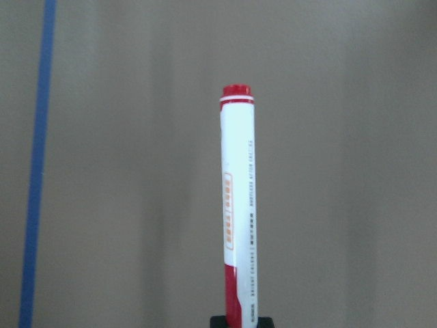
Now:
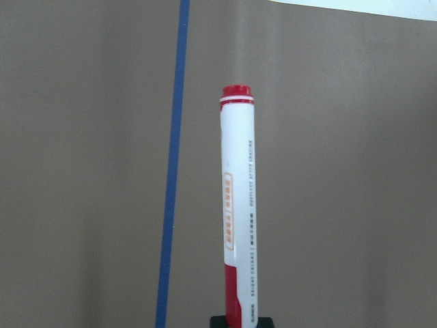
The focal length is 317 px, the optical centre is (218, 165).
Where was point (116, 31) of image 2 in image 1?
out of view
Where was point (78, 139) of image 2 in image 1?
out of view
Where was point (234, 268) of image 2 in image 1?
moved
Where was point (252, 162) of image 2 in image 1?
moved
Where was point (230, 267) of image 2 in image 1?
moved
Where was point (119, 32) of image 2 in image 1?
out of view
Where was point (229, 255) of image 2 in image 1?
moved
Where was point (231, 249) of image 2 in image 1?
moved
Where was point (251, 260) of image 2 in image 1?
moved
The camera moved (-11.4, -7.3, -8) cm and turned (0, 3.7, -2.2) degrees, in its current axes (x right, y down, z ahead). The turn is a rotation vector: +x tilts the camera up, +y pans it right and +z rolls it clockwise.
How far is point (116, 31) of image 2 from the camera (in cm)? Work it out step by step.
In image 1: out of view, so can't triangulate
Depth ≈ 34.5 cm
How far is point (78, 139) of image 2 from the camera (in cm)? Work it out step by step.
In image 1: out of view, so can't triangulate
Depth ≈ 33.1 cm
